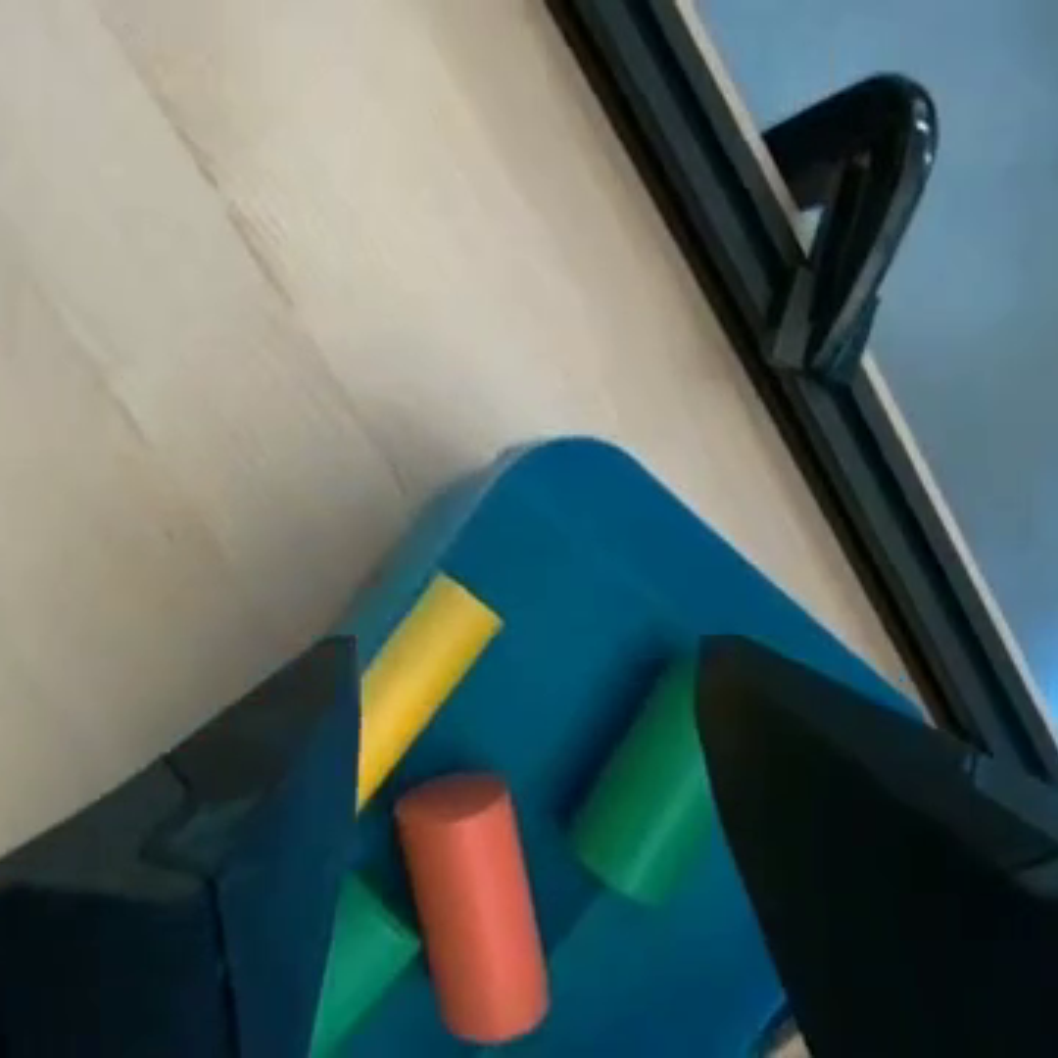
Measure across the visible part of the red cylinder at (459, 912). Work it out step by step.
Physical size ≈ 2.9 cm
Edges: (419, 922), (530, 897)
Size in the image = √((530 - 419)² + (922 - 897)²) = 114 px
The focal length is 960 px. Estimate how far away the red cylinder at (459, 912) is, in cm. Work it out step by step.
Distance from the camera = focal length × physical size / size in the image = 960 × 2.9 / 114 = 24.4 cm
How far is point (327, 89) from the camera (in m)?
0.238
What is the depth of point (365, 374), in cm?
24.7
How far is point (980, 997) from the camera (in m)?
0.060
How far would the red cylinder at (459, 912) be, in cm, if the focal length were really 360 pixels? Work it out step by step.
Distance from the camera = focal length × physical size / size in the image = 360 × 2.9 / 114 = 9.2 cm
